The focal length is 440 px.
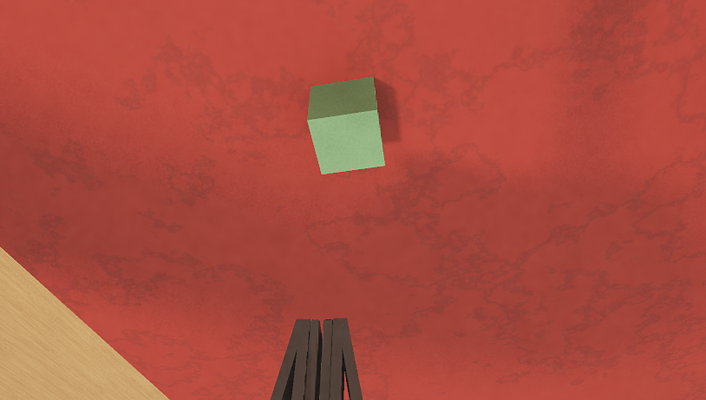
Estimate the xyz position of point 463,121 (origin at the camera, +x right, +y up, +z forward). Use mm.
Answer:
(45, 32, 181)

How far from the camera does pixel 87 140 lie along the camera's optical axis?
0.602ft

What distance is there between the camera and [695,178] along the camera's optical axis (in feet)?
0.668

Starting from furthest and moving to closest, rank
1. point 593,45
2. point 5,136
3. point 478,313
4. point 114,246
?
point 478,313 > point 114,246 > point 5,136 > point 593,45

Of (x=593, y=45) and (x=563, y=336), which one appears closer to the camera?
(x=593, y=45)

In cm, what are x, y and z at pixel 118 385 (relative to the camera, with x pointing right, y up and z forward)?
(-109.1, -86.3, 206.7)

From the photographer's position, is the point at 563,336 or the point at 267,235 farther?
the point at 563,336

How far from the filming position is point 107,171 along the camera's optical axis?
19.4 centimetres

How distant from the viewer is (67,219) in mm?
214

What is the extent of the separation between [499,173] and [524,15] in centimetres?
7.1

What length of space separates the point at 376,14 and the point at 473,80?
4.5cm

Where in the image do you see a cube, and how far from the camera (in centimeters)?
(345,126), 15.3 centimeters

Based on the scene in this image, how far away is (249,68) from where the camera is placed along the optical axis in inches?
6.43

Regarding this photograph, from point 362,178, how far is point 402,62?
0.057 meters

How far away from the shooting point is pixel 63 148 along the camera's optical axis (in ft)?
0.610

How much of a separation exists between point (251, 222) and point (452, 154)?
0.332 ft

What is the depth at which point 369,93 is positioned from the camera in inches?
6.21

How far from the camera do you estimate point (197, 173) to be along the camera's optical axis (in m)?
0.196
